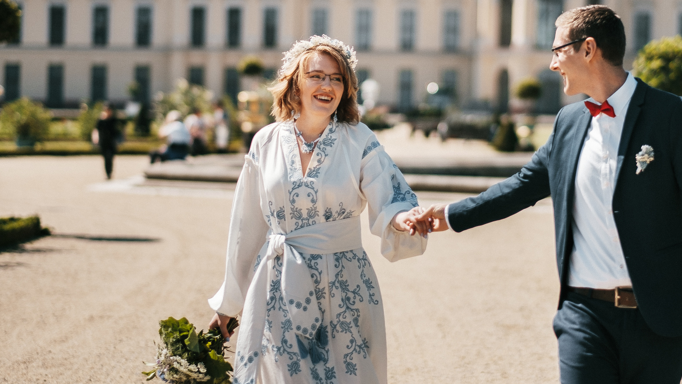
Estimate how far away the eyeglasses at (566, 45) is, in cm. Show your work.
Edge pixels: (550, 50), (586, 38)
True size ≈ 11.0 cm
Apparent size = √((586 − 550)² + (50 − 38)²) = 38 px
Focal length ≈ 2340 px
Distance = focal length × true size ÷ apparent size = 2340 × 11.0 ÷ 38 = 677.4 cm
